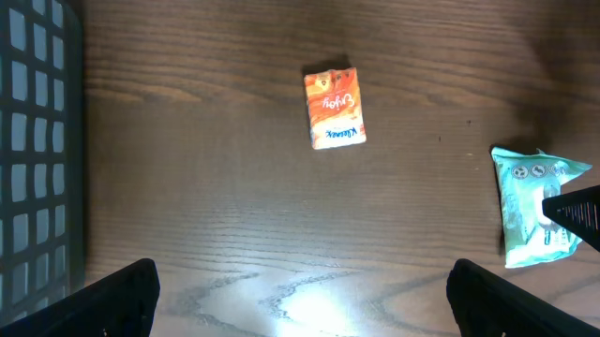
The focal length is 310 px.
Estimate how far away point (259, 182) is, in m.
0.32
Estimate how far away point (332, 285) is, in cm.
33.0
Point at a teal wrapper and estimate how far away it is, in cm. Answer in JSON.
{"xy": [540, 242], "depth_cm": 29.9}
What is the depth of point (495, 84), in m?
0.33
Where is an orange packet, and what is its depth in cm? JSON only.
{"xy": [332, 85], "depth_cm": 29.5}
